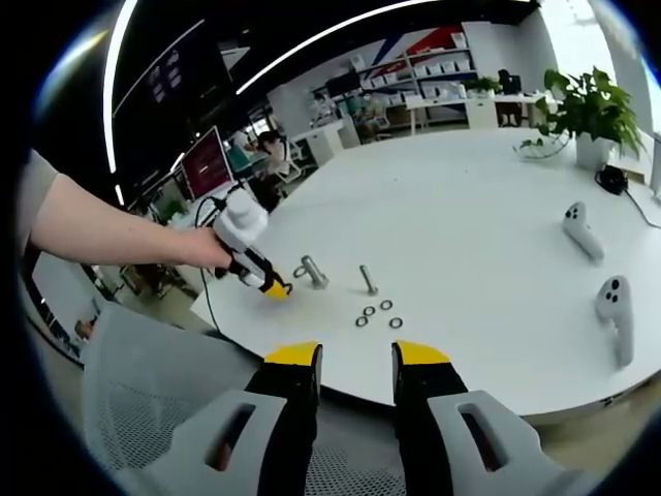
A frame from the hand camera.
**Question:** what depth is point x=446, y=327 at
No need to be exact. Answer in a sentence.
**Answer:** Looking through the camera, point x=446, y=327 is about 256 millimetres away.

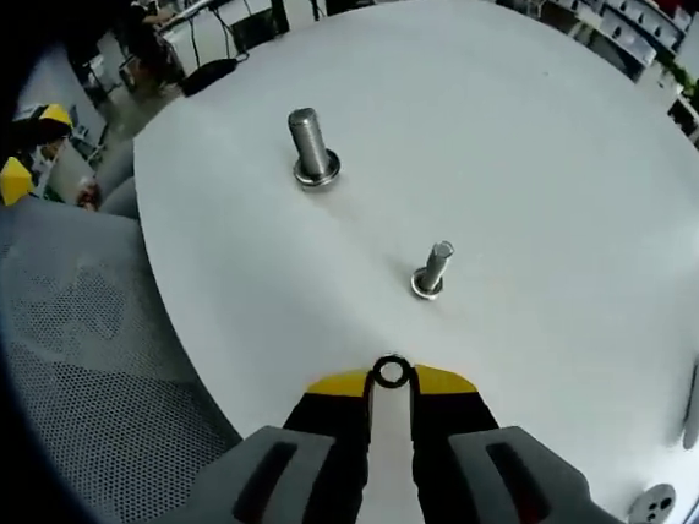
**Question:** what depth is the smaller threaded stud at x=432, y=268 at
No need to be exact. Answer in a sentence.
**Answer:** Looking through the camera, the smaller threaded stud at x=432, y=268 is about 125 millimetres away.

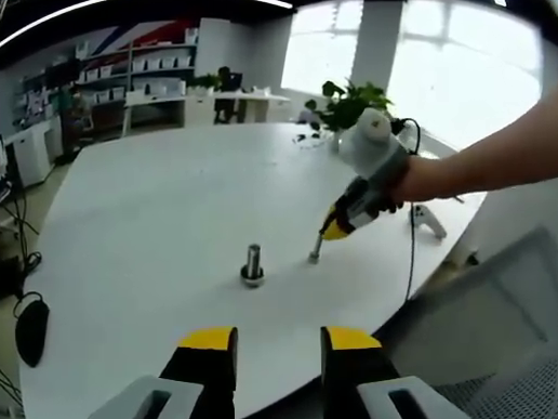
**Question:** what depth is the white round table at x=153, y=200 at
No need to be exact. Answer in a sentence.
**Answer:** Looking through the camera, the white round table at x=153, y=200 is about 492 millimetres away.

